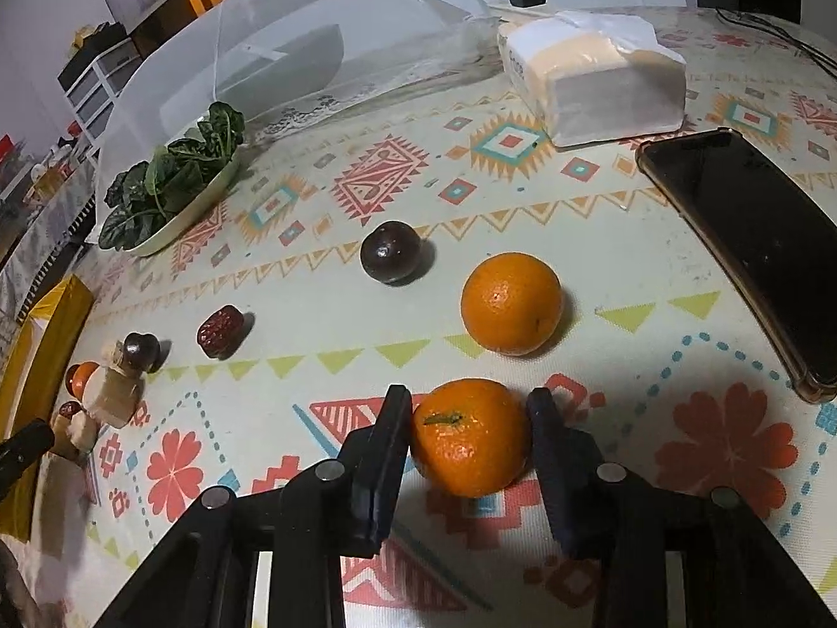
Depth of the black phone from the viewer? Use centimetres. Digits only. 12.7
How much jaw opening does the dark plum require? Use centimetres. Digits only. 3.0
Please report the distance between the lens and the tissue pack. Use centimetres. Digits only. 18.1
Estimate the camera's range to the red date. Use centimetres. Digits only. 17.8
